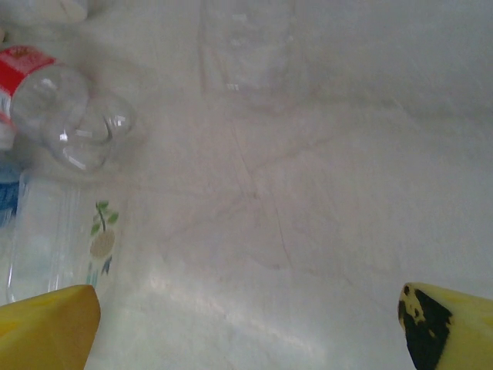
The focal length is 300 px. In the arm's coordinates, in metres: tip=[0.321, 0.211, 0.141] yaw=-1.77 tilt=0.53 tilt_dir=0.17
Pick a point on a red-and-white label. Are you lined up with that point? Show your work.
Red-and-white label: at (19, 61)
Going straight down, the gripper lands at: (283, 239)
Offset right in the picture: about -0.171 m
Offset up in the picture: about 0.125 m
Picture right, in the arm's axes = (cos(yaw), sin(yaw)) = (cos(-1.77), sin(-1.77)) = (-0.198, -0.980)
Picture up, in the arm's axes = (-sin(yaw), cos(yaw)) = (0.980, -0.198)
Move = offset right * picture right + offset up * picture up = -0.171 * (-0.198, -0.980) + 0.125 * (0.980, -0.198) = (0.156, 0.143) m
Goal = tip + move = (0.321, 0.211) + (0.156, 0.143) = (0.477, 0.354) m
Length of the move = sqrt(0.156^2 + 0.143^2) = 0.212 m
Lined up (within 0.02 m)? 0.212 >= 0.02, so no
